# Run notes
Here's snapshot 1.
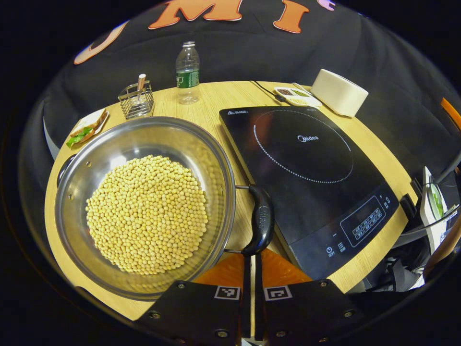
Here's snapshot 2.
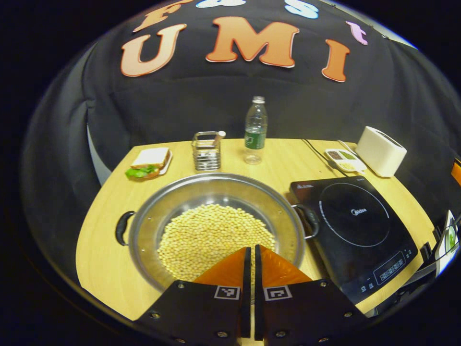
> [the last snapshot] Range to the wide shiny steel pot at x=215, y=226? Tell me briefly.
0.284 m, roughly.
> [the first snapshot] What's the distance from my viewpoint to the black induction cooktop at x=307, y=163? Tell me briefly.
The black induction cooktop at x=307, y=163 sits about 0.202 m away.
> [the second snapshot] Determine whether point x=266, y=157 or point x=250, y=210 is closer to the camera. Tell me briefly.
Point x=250, y=210, it seems.
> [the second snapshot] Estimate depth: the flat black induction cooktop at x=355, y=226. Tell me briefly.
Close to 0.207 m.
